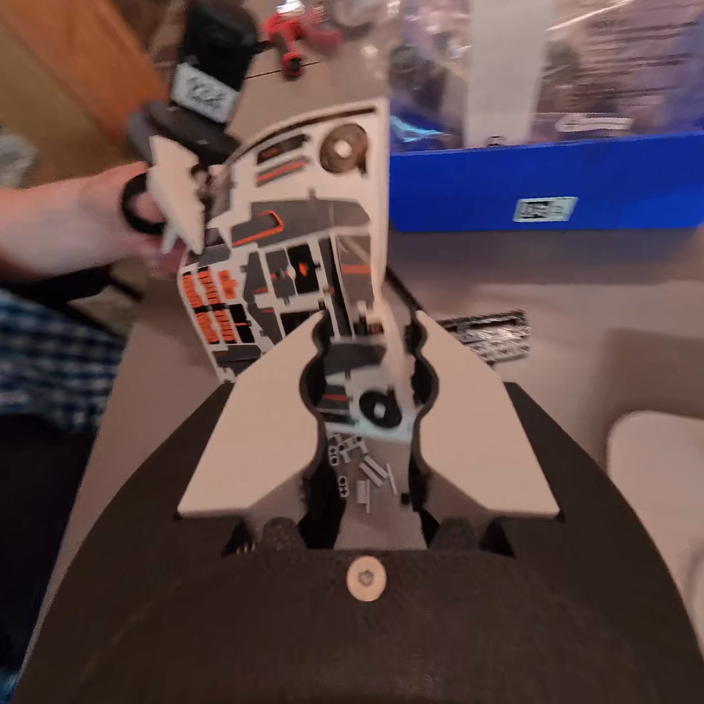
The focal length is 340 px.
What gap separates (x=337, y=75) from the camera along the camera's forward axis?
471 millimetres

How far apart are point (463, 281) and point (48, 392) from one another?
1.343 feet

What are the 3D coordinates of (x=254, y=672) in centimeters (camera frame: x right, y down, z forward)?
(-1.2, 3.9, 4.2)

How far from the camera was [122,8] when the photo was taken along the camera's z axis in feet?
7.496

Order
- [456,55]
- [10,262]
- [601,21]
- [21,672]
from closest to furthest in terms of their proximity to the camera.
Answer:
1. [601,21]
2. [456,55]
3. [21,672]
4. [10,262]

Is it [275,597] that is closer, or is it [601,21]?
[275,597]

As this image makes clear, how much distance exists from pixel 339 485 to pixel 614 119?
31.3 centimetres

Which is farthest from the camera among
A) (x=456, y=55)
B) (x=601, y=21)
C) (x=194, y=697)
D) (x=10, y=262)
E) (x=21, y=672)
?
(x=10, y=262)

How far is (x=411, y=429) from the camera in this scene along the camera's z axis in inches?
6.52

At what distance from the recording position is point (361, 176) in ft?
0.473

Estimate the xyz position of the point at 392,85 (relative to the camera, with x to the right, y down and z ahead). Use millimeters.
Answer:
(40, -254, 314)

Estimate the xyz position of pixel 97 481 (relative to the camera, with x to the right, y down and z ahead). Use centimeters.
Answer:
(-23.5, 12.1, 33.2)

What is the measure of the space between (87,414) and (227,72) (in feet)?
1.141

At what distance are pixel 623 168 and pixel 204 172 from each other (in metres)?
0.307

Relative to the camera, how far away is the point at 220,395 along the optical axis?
9.1 centimetres

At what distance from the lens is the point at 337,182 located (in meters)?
0.149

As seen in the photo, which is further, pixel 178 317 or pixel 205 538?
pixel 178 317

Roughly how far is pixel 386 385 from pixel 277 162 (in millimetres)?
120

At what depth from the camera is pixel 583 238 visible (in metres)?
0.293

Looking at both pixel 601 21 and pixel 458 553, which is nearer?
pixel 458 553

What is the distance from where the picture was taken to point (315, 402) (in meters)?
0.113

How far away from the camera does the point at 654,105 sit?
0.183 m

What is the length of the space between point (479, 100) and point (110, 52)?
23.73 inches
